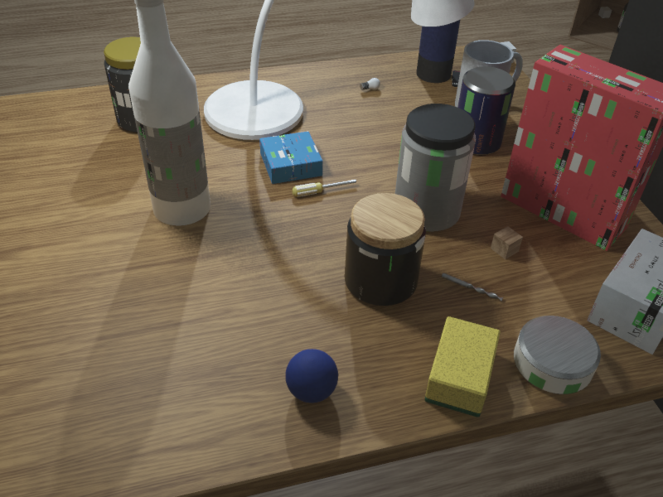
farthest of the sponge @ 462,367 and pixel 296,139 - Pixel 296,139
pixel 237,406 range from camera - 71 centimeters
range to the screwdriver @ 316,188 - 95 centimeters
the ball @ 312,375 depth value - 68 centimeters
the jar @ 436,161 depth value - 82 centimeters
